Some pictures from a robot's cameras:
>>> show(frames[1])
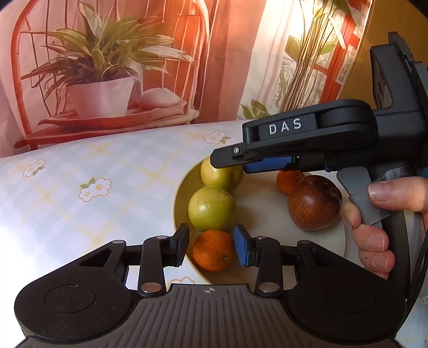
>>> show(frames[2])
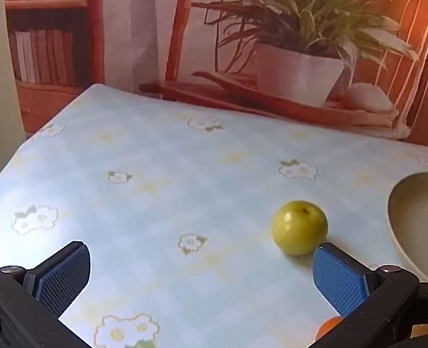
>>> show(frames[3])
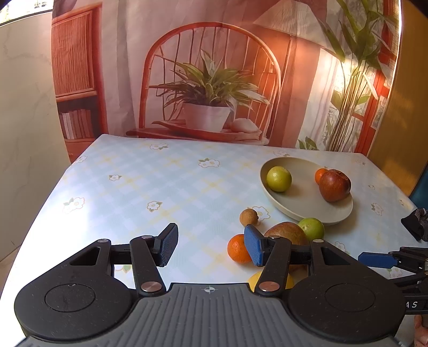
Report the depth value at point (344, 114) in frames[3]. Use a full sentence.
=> The z-distance from the camera to point (344, 114) in frames[3] is 57.6 cm.
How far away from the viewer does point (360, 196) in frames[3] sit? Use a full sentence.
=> The z-distance from the camera to point (360, 196) in frames[3] is 36.8 cm.
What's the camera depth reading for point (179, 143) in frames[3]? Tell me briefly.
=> Point (179, 143) in frames[3] sits 48.4 cm from the camera.
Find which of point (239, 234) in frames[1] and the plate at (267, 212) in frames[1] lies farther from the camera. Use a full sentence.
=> Of the pair point (239, 234) in frames[1] and the plate at (267, 212) in frames[1], the one farther out is the plate at (267, 212) in frames[1].
